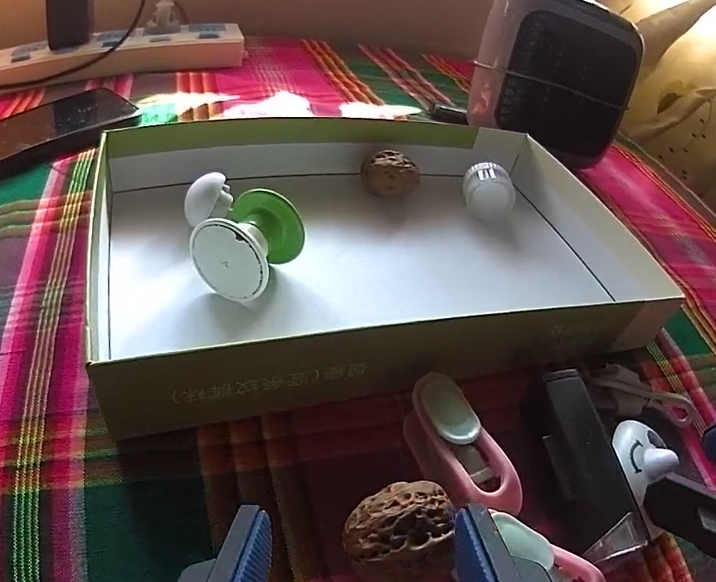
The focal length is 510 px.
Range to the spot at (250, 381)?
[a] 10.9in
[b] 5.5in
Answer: b
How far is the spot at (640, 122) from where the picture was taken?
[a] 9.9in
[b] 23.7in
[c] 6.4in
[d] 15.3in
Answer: b
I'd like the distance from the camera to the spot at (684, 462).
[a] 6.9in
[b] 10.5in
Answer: a
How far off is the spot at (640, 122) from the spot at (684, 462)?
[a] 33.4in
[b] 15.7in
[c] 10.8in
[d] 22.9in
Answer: d
